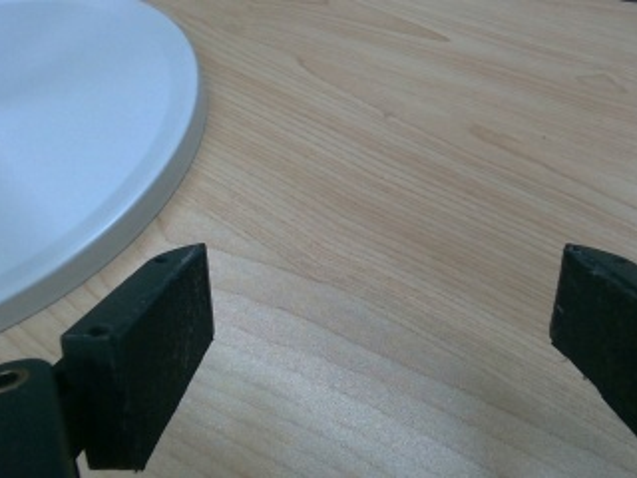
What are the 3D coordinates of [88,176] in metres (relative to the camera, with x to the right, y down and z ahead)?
(-0.085, -0.023, 0.165)

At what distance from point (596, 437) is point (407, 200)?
0.094 metres

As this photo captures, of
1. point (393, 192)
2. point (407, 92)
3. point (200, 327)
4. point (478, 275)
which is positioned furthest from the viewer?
point (407, 92)

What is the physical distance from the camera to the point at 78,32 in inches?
8.48

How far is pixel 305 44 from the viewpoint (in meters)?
0.218

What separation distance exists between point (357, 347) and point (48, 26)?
8.58 inches

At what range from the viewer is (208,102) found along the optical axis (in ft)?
0.653

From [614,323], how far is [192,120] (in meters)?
0.161

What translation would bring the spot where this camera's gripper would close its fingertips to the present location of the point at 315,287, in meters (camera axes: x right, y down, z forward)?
(-0.017, 0.010, 0.032)

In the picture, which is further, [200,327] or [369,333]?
[369,333]

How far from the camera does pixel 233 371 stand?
0.430 ft

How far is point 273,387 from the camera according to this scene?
0.418ft

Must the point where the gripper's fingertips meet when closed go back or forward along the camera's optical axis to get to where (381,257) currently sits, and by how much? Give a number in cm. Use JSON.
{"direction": "forward", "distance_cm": 3.6}

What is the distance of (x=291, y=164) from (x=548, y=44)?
143 mm

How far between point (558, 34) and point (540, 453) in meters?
0.197

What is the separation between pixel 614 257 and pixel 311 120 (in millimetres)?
134

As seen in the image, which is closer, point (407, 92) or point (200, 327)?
point (200, 327)

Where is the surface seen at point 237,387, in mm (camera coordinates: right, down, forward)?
(-23, 43, 128)

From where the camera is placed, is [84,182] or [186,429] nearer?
[186,429]

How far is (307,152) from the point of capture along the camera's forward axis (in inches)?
6.98

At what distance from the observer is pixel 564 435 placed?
0.113m

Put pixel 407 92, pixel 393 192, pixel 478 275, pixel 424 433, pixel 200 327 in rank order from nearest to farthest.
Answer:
pixel 200 327
pixel 424 433
pixel 478 275
pixel 393 192
pixel 407 92

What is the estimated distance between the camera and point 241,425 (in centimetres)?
12.3

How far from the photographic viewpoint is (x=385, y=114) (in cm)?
18.6

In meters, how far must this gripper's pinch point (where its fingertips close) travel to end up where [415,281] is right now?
0.035

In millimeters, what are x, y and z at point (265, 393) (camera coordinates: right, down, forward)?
(-15, 45, 127)

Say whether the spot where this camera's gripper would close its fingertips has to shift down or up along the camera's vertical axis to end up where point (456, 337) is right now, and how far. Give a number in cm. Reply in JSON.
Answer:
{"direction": "down", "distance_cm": 2.4}
